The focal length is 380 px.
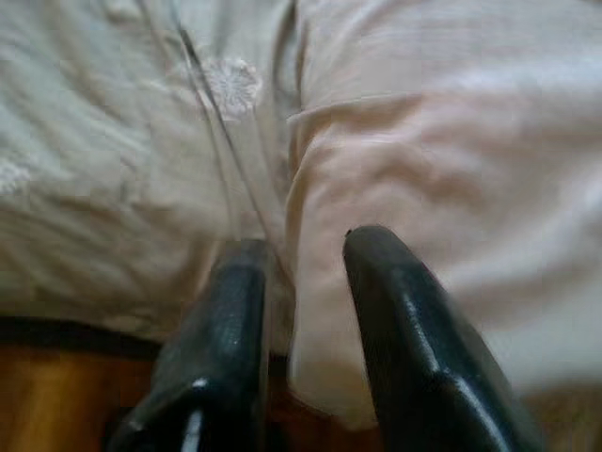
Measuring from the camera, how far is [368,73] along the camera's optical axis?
22.7 cm

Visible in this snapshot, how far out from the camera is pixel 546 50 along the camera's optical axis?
0.722 ft

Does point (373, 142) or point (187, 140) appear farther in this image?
point (187, 140)

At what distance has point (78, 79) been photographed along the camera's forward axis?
13.51 inches

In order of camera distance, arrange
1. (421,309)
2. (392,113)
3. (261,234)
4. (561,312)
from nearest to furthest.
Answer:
(421,309) → (561,312) → (392,113) → (261,234)

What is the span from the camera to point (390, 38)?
23.4 centimetres

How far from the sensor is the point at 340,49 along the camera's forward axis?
0.24 meters

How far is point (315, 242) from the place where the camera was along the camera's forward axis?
205 millimetres

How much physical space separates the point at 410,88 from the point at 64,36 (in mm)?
330

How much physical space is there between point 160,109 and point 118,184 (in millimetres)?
77

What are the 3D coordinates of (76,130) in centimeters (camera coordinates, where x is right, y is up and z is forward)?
(-19.6, 7.9, 33.0)

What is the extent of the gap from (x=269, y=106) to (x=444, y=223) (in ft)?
0.68

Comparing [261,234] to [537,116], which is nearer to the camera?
[537,116]

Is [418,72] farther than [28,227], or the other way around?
[28,227]

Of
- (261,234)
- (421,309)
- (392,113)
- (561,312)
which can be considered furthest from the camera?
(261,234)

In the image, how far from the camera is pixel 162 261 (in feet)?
1.08

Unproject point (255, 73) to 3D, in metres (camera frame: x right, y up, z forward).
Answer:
(-0.041, 0.135, 0.347)

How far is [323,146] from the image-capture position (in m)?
0.22

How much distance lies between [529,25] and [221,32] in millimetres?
259

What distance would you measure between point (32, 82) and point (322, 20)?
27.2 centimetres

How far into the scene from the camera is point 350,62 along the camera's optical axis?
0.23 meters

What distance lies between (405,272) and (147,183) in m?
0.30

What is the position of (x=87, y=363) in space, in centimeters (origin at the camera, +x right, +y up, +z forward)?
(-48.6, -32.6, 85.6)
